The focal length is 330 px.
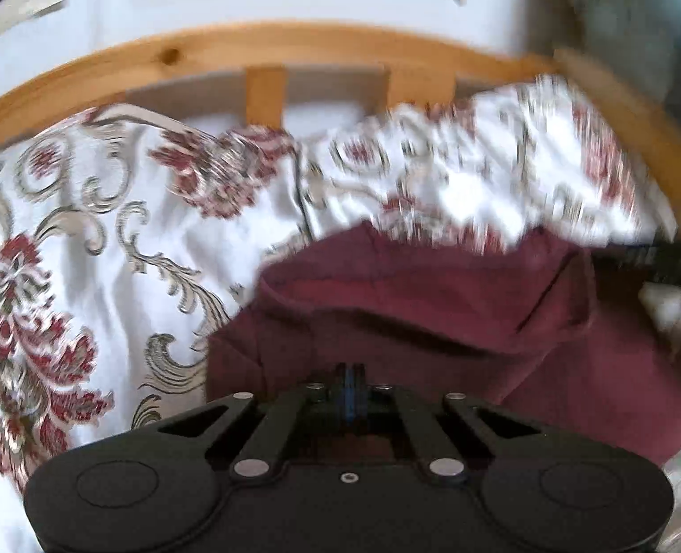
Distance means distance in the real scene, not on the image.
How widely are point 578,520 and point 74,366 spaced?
272 millimetres

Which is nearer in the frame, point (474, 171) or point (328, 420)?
point (328, 420)

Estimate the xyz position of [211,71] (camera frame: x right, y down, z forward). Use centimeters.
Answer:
(-14.7, -23.3, 30.5)

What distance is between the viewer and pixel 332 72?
0.39 metres

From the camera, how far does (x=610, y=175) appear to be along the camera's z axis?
0.34m

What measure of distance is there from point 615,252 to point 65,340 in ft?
1.76

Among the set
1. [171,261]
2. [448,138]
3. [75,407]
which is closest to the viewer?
[75,407]

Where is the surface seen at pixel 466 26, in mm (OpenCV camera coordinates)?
(219, -449, 438)

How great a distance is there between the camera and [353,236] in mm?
271

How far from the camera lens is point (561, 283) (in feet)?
0.89

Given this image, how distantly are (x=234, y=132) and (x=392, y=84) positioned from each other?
22.7cm

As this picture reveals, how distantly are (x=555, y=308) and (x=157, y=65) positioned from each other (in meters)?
0.48

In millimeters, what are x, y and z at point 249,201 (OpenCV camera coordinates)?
(-89, -74, 315)

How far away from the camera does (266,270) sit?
239 millimetres

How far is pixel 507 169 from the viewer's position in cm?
35.9

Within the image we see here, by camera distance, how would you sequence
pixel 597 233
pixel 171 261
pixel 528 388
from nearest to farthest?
pixel 528 388 → pixel 171 261 → pixel 597 233

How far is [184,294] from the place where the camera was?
0.24m

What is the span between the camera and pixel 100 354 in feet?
0.63

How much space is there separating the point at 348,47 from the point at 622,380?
0.48m

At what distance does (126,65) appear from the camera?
25.0 cm

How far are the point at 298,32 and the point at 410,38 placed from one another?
0.16 meters

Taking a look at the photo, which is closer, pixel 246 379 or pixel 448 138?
pixel 246 379
